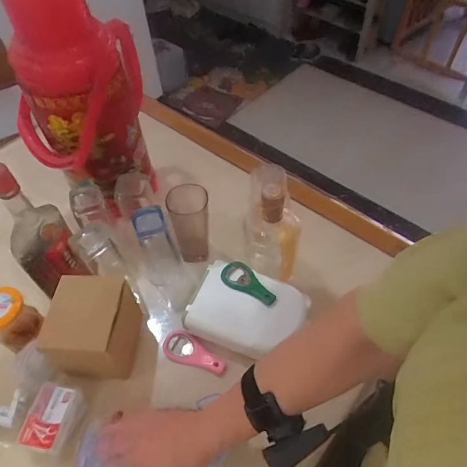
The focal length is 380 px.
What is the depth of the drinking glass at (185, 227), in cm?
63.5
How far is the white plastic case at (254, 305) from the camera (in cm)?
58.3
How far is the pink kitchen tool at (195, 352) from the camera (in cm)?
57.0
